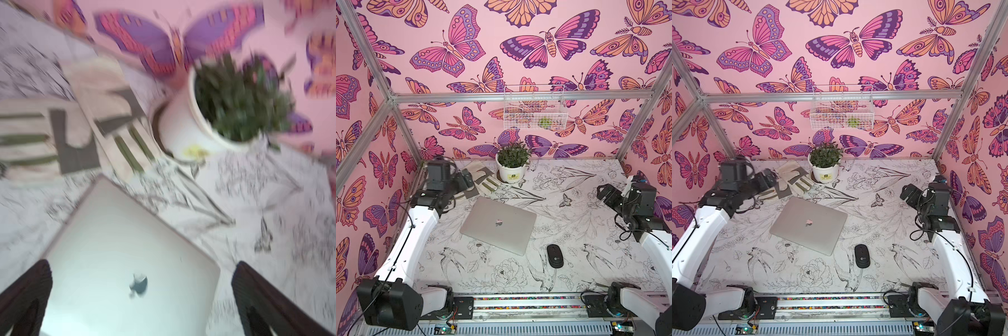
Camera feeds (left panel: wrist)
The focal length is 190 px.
To center the gripper on the laptop located at (116, 261), go left or right?
left
Quick check: fingertips to the laptop located at (116, 261), along the approach axis, how far in inches? Just the number.
5.9
